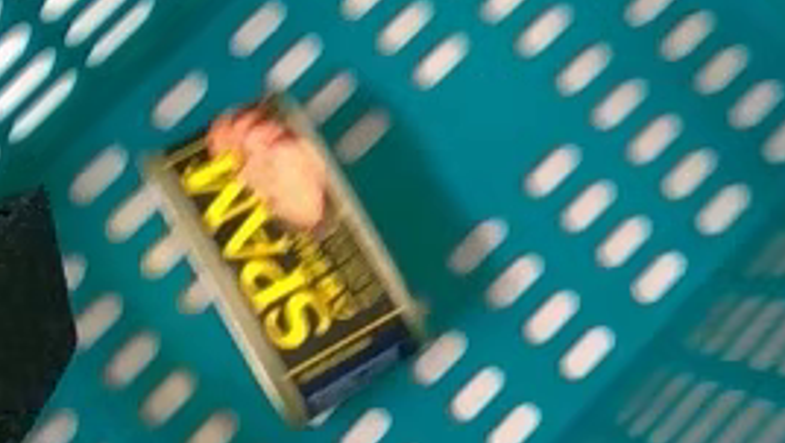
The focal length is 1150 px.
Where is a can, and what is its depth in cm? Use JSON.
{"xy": [320, 309], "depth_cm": 34.1}
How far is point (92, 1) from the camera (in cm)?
35.0
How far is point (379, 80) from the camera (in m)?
0.409
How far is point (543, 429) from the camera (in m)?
0.398
